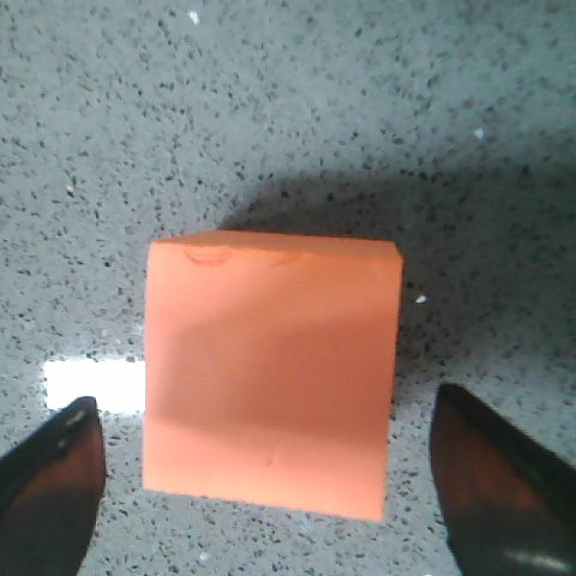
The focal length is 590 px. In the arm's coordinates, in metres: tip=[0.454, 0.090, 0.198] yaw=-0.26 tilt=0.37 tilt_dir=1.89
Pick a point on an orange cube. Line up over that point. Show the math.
Orange cube: at (273, 327)
Spot straight below the gripper: (299, 404)
Gap right in the image: about -0.005 m
Gap up in the image: about 0.018 m
Image right, in the arm's axes = (cos(yaw), sin(yaw)) = (cos(-0.26), sin(-0.26)) = (0.966, -0.257)
Image up, in the arm's axes = (-sin(yaw), cos(yaw)) = (0.257, 0.966)
Move = gap right * image right + gap up * image up = -0.005 * (0.966, -0.257) + 0.018 * (0.257, 0.966) = (0.000, 0.019) m
Goal = tip + move = (0.454, 0.090) + (0.000, 0.019) = (0.454, 0.109) m
Distance to move = sqrt(0.000^2 + 0.019^2) = 0.019 m
Lined up to begin with (within 0.02 m)? 0.019 < 0.02, so yes
